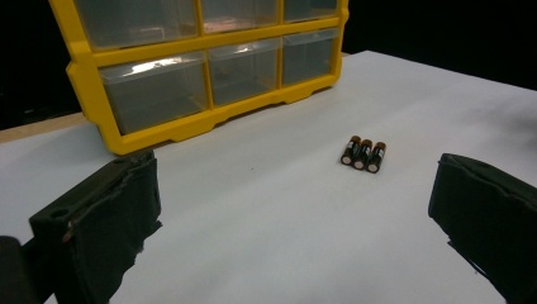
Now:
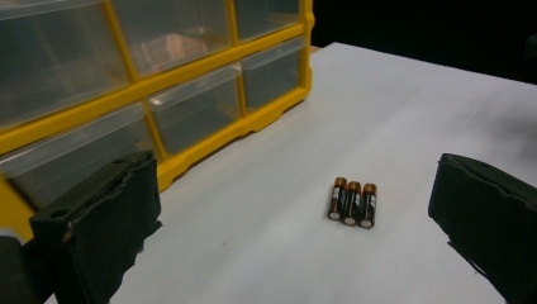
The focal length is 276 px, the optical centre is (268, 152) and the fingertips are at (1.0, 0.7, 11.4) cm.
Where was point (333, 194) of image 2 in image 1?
[347, 145]
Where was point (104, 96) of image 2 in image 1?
[179, 40]
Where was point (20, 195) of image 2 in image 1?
[108, 101]
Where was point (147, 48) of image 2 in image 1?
[211, 21]
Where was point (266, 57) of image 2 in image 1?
[304, 38]
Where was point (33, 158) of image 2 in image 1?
[124, 74]
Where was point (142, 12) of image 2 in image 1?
out of view
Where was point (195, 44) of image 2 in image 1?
[248, 23]
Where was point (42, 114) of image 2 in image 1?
[136, 44]
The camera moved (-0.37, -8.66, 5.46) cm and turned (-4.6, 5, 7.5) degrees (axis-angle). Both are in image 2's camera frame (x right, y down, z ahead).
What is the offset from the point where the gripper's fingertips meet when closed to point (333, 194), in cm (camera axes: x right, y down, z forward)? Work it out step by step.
Same point in image 1: (347, 145)
Lens distortion: small
Corrected for the turn = (347, 145) rotated by (4.6, -5, -7.5) degrees = (319, 115)
Shift in y = 115 − 194 = -79 px
Pixels from centre = 115 − 152 = -37 px
Depth = (focal length × move down − pixels from centre × move ahead) / shift = (276 × (-8.66) − (-37) × 5.46) / (-79) = (-2390.16 − (-202.02)) / (-79) = -2188.14 / (-79) = 27.7 cm
Right of the camera = (x − centre x) × depth / focal length = (333 − 268) × 27.7 / 276 = 6.5 cm
Down from the camera = (y − centre y) × depth / focal length = (194 − 152) × 27.7 / 276 = 4.2 cm
From the fingertips = (right, down, depth) − fingertips = (6.5, 4.2, 27.7) − (1.0, 0.7, 11.4) = (5.5, 3.5, 16.3) cm
Would closing now pinch that exact spot? no
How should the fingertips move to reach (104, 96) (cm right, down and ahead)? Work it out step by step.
Same point in image 1: (179, 40)
Lens distortion: small
Corrected for the turn = (179, 40) rotated by (4.6, -5, -7.5) degrees = (131, 24)
Shift in y = 24 − 96 = -72 px
Pixels from centre = 24 − 152 = -128 px
Depth = (focal length × move down − pixels from centre × move ahead) / shift = (276 × (-8.66) − (-128) × 5.46) / (-72) = (-2390.16 − (-698.88)) / (-72) = -1691.28 / (-72) = 23.5 cm
Right of the camera = (x − centre x) × depth / focal length = (104 − 268) × 23.5 / 276 = -14.0 cm
Down from the camera = (y − centre y) × depth / focal length = (96 − 152) × 23.5 / 276 = -4.8 cm
From the fingertips = (right, down, depth) − fingertips = (-14.0, -4.8, 23.5) − (1.0, 0.7, 11.4) = (-15.0, -5.5, 12.1) cm
Would closing now pinch that exact spot? no
